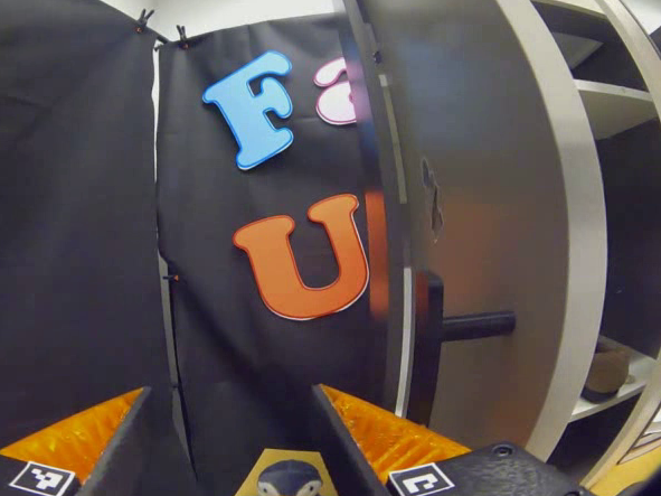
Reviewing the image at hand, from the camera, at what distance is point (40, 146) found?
0.513 meters

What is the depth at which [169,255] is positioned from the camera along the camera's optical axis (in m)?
0.917

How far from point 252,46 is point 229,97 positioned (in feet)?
0.662

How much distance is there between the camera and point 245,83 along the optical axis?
90.7 centimetres

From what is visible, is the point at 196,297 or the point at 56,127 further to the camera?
the point at 196,297

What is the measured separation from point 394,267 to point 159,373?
2.722 ft

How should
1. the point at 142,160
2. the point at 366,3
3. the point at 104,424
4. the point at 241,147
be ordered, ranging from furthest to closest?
the point at 241,147
the point at 142,160
the point at 366,3
the point at 104,424

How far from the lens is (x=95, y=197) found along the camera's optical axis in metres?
0.671

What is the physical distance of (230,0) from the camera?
130.6cm

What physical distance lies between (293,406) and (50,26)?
1.330m

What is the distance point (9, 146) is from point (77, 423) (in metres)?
0.683

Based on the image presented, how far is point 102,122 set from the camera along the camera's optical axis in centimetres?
67.0

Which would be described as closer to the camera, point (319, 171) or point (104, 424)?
point (104, 424)

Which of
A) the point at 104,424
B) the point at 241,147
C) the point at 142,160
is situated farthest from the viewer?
the point at 241,147

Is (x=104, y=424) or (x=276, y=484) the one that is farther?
(x=276, y=484)

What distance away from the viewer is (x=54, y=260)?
1.847 feet

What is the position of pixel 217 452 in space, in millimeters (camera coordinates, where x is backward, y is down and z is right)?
(-1009, 815, -342)

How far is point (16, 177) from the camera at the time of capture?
0.466 meters

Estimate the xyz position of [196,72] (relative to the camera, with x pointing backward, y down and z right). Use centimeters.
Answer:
(-90.6, -60.9, -37.9)

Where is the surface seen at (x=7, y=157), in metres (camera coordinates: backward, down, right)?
(-0.440, -0.194, -0.586)

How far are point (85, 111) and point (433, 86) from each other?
0.771m

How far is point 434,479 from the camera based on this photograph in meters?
0.072

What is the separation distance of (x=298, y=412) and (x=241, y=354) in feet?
0.923
